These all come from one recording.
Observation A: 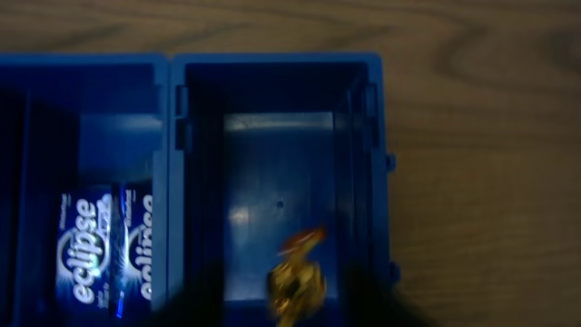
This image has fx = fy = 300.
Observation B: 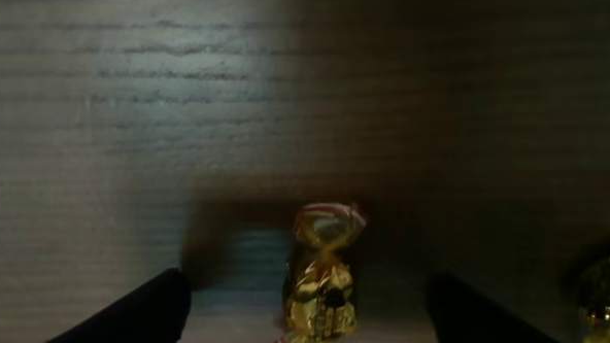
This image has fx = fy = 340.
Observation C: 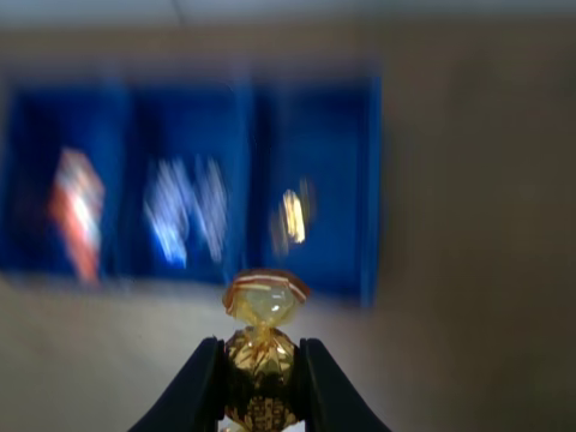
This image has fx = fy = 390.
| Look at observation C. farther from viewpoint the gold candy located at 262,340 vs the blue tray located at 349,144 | the blue tray |
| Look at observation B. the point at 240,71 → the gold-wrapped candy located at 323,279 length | 2.1 inches |
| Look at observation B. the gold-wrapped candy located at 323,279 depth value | 3.3 inches |
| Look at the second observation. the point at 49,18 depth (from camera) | 2.9 inches |
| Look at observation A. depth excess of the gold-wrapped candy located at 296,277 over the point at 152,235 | 1.7 inches |
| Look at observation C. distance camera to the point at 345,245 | 13.1 inches |
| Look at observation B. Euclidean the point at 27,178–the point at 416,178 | 3.9 inches |
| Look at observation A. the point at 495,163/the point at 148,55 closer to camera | the point at 148,55 |
